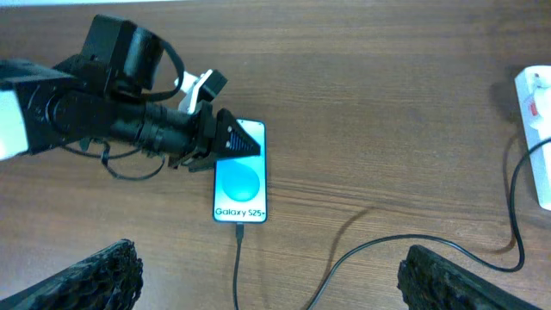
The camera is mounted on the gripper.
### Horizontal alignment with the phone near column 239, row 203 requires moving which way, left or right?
Left.

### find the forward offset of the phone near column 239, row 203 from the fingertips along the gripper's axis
Approximately 244 millimetres.

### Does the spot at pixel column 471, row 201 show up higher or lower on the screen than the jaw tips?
Higher.

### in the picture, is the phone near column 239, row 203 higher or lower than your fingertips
Higher.

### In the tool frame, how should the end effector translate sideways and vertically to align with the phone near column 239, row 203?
47 millimetres to the left, 146 millimetres down.

